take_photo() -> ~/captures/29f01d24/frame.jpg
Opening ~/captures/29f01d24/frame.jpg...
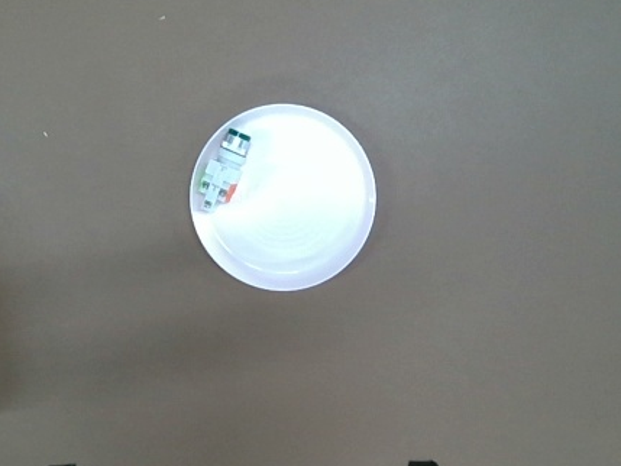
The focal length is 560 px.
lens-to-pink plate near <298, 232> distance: 58 cm
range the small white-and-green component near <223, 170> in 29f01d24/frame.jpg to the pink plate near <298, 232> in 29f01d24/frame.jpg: 10 cm
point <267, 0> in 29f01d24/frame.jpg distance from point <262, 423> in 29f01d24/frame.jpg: 44 cm
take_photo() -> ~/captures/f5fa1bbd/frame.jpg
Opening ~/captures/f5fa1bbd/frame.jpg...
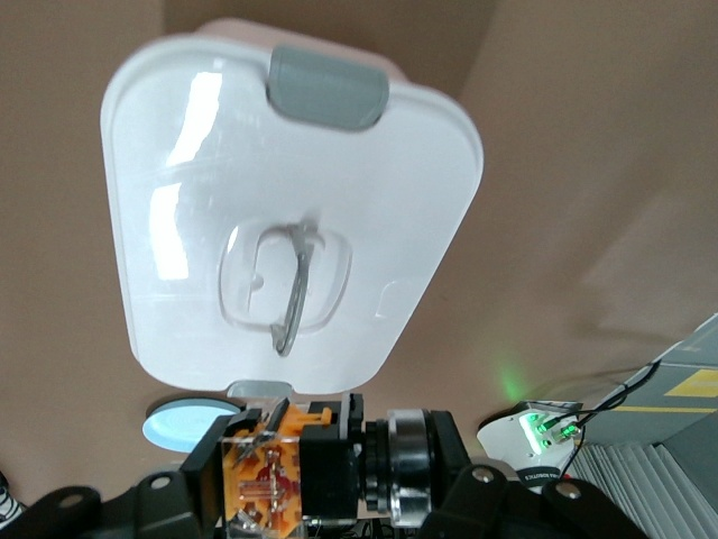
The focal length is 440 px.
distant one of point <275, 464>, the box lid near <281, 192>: The box lid near <281, 192>
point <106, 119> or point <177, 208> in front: Point <106, 119>
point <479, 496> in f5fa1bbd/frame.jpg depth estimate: 10 cm
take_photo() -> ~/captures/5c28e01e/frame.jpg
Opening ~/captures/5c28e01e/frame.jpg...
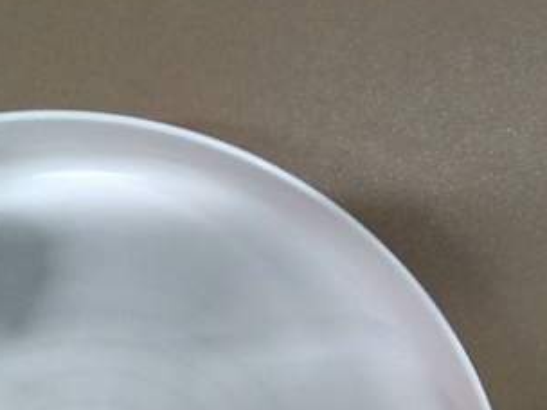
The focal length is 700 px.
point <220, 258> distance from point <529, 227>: 7 cm
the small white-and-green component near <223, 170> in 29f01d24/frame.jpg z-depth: 53 cm
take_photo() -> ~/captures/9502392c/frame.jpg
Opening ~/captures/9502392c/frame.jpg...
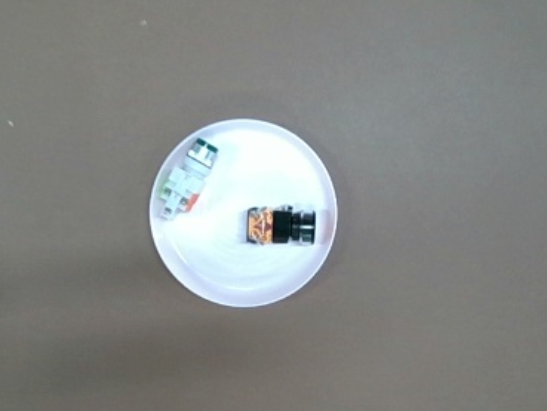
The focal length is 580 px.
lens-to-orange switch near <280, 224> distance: 56 cm
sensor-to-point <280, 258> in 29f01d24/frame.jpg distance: 58 cm
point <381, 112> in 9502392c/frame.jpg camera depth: 58 cm
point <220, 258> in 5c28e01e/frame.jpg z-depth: 15 cm
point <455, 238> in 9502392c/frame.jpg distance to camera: 58 cm
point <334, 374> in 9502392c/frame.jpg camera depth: 59 cm
